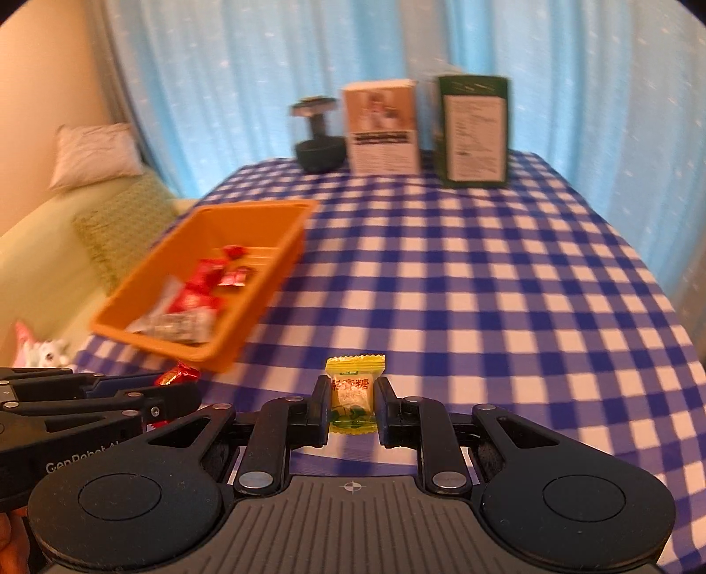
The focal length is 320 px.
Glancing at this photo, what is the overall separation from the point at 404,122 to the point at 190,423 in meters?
0.60

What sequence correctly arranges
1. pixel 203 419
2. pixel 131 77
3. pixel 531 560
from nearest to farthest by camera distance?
pixel 531 560
pixel 203 419
pixel 131 77

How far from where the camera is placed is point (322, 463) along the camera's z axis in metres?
0.23

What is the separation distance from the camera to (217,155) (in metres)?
1.16

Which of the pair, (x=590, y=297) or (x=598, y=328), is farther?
(x=590, y=297)

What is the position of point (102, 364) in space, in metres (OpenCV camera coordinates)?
(-0.326, 0.078, 0.333)

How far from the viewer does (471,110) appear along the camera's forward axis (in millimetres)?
433

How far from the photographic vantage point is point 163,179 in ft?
4.29

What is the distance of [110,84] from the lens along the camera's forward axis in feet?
3.23

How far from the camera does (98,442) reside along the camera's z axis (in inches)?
3.13

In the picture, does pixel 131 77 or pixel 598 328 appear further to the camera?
pixel 131 77

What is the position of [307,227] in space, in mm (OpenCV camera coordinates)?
(-69, -119, 493)

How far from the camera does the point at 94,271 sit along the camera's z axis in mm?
1058

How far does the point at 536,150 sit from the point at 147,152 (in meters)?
1.56

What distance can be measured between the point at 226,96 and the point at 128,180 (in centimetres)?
57.6

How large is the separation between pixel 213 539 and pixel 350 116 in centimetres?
64.9

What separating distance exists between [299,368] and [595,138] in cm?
86.7

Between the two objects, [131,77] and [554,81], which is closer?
[554,81]

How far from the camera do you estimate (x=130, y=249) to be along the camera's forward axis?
104.7 centimetres

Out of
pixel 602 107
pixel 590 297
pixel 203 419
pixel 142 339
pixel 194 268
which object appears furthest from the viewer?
pixel 602 107

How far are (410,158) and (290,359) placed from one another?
463mm

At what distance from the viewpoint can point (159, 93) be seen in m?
1.01

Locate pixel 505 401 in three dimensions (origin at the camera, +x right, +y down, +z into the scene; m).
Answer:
(0.125, 0.079, 0.243)
